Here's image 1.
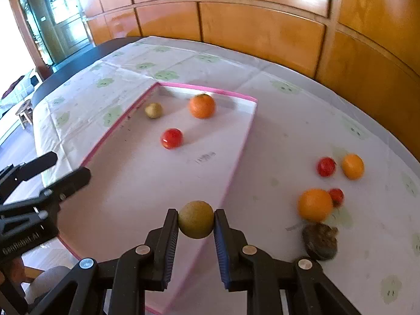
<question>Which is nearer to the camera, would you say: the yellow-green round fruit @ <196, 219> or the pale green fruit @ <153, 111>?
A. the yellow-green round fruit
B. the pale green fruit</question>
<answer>A</answer>
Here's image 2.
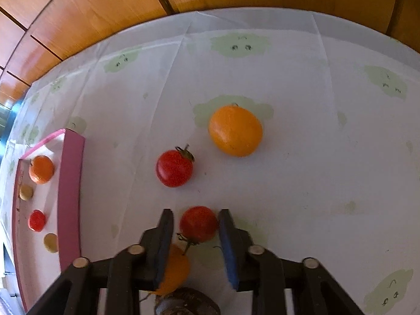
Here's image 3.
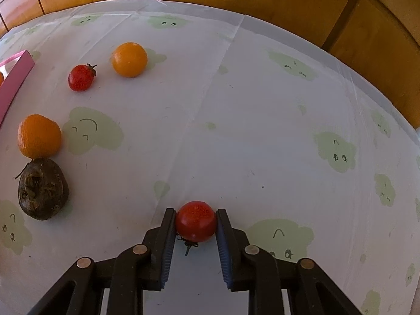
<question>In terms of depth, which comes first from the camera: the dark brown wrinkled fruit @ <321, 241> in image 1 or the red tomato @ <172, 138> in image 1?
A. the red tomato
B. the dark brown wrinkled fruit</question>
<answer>B</answer>
